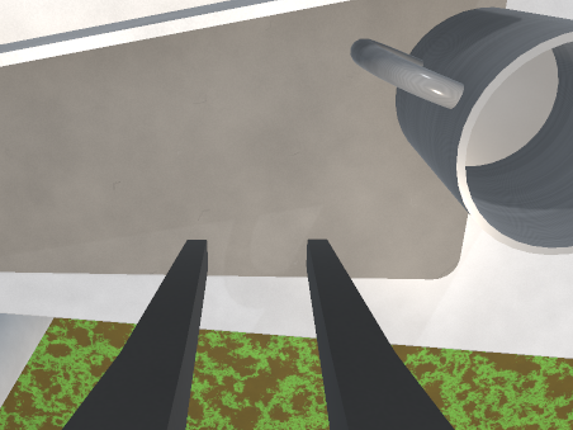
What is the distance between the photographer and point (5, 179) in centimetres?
28.4

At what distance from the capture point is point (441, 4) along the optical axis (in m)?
0.257

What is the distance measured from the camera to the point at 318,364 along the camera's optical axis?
1.359m

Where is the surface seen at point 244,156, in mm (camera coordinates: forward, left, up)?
(284, 23, 31)

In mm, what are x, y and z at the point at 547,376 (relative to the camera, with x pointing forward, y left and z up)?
(1398, -642, -397)

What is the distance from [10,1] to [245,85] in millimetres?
116

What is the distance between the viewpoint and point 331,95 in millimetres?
273

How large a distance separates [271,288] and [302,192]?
2.50 inches

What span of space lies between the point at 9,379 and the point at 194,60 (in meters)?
0.426

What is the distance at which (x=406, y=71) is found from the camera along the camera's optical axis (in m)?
0.191

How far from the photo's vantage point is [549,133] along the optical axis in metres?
0.272

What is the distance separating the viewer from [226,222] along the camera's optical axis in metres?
0.300

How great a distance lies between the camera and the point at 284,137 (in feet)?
0.922
